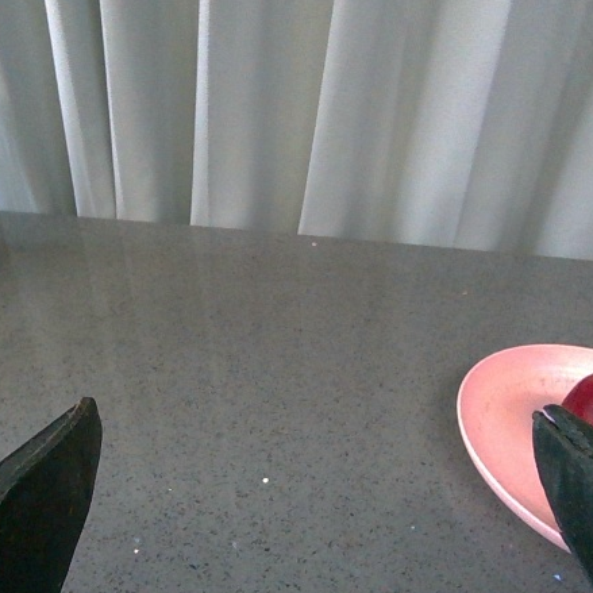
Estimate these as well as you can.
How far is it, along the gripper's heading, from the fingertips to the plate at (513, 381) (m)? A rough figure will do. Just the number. 0.29
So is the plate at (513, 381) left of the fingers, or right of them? right
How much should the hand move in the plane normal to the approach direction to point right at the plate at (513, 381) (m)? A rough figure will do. 0.21 right and 0.22 down
